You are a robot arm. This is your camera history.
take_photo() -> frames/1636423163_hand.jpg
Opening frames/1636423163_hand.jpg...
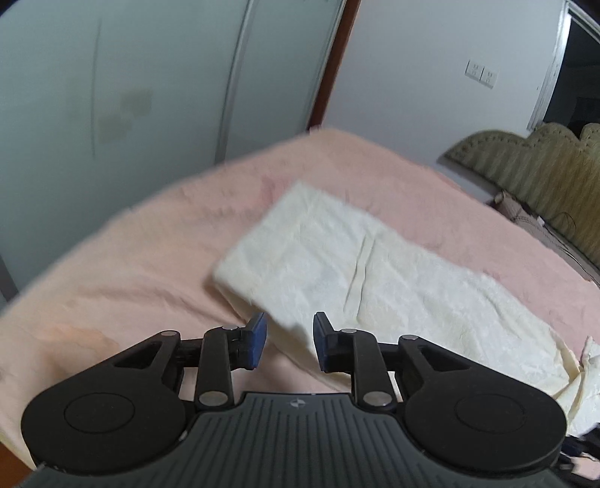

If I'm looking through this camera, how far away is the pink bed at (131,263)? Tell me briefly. 0.213 m or so.
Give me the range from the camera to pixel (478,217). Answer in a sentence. It's about 0.569 m away.
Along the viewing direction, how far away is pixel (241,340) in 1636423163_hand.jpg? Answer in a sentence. It's roughly 0.104 m from the lens.
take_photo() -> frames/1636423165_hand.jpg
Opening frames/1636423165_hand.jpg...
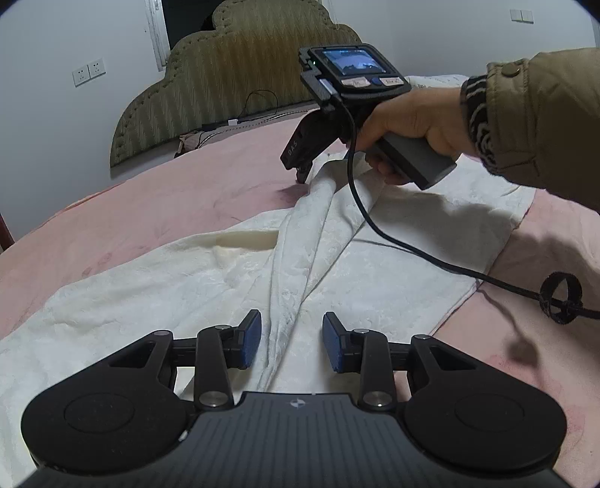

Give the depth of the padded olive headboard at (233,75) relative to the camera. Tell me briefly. Estimated at 1.273 m.
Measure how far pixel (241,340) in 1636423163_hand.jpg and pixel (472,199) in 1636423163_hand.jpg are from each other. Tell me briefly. roughly 0.749 m
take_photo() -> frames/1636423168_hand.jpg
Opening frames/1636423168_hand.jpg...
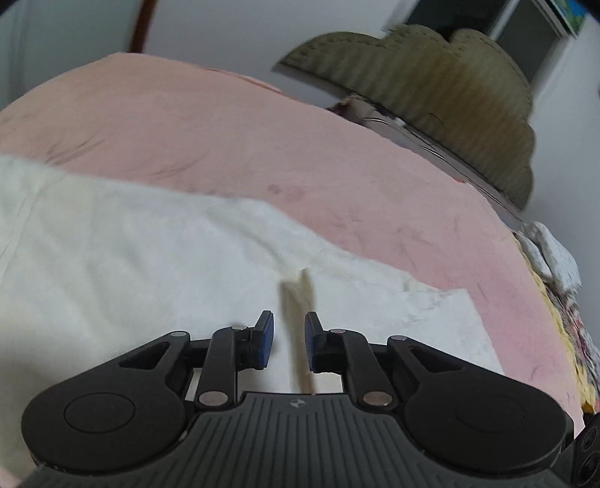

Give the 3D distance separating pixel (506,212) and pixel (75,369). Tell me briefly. About 1.889 m apart.
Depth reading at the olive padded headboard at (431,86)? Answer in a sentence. It's 1.184 m away.
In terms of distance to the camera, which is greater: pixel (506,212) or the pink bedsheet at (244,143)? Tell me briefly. Looks like pixel (506,212).
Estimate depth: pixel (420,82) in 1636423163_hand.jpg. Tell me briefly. 1.198 m or so.
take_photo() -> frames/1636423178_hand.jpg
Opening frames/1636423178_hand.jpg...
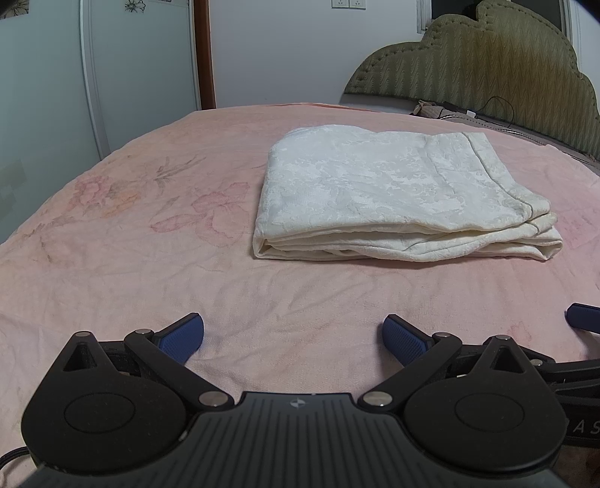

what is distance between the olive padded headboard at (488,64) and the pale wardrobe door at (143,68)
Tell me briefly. Straight line: 1.663 m.
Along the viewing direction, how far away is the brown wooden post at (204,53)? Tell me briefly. 1.187 m or so.
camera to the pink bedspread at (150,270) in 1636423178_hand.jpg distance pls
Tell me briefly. Maybe 0.179 m.
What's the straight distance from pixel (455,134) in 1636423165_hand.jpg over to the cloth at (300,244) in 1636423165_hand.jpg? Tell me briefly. Just about 0.147 m.
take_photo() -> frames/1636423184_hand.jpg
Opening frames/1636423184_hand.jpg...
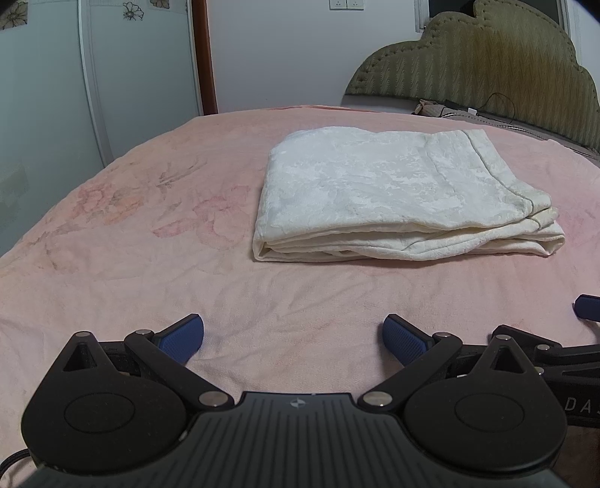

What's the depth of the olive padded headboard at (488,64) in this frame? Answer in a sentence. The camera is 0.966 m from the olive padded headboard at (488,64).
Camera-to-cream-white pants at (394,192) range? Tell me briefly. Roughly 0.210 m.
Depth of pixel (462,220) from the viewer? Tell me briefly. Somewhere near 0.174 m.
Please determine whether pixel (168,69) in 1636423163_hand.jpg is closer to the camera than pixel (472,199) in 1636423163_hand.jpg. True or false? true
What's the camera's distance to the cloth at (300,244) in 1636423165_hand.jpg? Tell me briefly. Looks like 0.199 m.
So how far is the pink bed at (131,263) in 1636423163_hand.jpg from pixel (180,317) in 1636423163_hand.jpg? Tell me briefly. Straight line: 0.071 m.
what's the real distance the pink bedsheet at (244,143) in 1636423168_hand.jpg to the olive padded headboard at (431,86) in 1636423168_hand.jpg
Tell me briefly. approx 1.369 m
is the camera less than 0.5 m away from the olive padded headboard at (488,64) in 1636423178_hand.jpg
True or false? false
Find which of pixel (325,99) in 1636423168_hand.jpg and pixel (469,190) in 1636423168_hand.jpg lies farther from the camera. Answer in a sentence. Pixel (325,99) in 1636423168_hand.jpg lies farther out.
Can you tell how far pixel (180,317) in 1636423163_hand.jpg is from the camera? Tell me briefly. Maybe 0.193 m.
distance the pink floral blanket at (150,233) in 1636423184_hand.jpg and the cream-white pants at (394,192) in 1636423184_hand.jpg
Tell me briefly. Estimated: 0.212 m.
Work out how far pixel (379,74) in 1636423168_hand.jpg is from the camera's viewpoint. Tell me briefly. Around 1.160 m.
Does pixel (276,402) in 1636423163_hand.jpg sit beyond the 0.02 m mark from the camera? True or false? true
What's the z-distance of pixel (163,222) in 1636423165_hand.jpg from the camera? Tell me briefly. Estimated at 0.346 m.
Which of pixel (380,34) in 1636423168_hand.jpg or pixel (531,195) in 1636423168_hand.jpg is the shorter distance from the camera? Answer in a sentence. I'd say pixel (380,34) in 1636423168_hand.jpg.
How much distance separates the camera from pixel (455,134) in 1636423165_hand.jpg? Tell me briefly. Depth: 0.175 m.
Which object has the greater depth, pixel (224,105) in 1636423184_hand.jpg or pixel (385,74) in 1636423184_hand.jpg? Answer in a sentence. Pixel (224,105) in 1636423184_hand.jpg is further away.
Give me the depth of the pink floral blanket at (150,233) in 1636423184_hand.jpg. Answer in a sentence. That's 0.227 m.
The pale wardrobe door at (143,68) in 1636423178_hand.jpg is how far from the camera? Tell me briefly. Roughly 0.817 m.
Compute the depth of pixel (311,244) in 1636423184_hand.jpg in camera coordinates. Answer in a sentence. The depth is 0.183 m.
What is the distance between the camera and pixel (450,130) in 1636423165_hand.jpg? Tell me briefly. Close to 0.176 m.
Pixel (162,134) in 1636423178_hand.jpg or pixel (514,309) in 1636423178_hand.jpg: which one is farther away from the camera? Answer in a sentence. I'd go with pixel (162,134) in 1636423178_hand.jpg.
